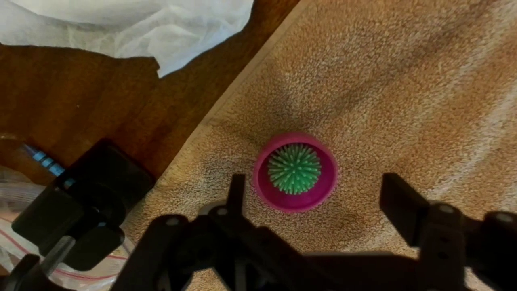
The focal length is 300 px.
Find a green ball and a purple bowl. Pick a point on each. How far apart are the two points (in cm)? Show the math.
Green ball: pixel (294, 169), depth ≈ 20.4 cm
Purple bowl: pixel (295, 202), depth ≈ 21.7 cm
Gap in the image plane ≈ 2.6 cm
Depth gap = 21.7 − 20.4 = 1.3 cm
Straight-line distance = √(gap in the image plane² + depth gap²) = √(2.6² + 1.3²) = 2.9 cm
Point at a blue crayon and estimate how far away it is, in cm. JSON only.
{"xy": [47, 163], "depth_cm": 23.2}
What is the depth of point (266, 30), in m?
0.199
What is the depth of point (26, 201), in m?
0.201
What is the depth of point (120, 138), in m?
0.232
